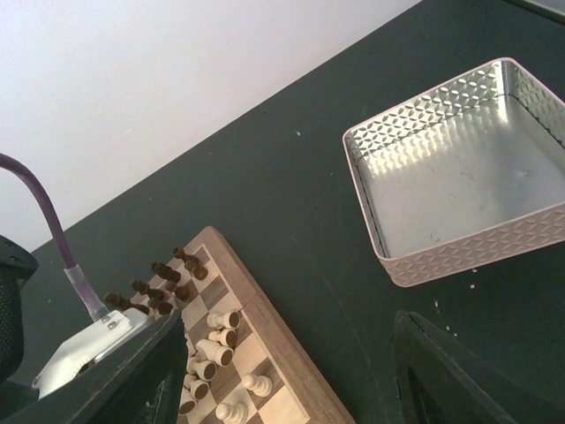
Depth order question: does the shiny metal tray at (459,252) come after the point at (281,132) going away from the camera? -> No
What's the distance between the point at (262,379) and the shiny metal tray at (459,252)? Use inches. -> 7.2 in
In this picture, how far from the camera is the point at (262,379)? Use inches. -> 10.9 in
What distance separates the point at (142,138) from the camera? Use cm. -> 66.1 cm
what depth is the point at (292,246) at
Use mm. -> 388 mm
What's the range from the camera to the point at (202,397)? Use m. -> 0.304 m
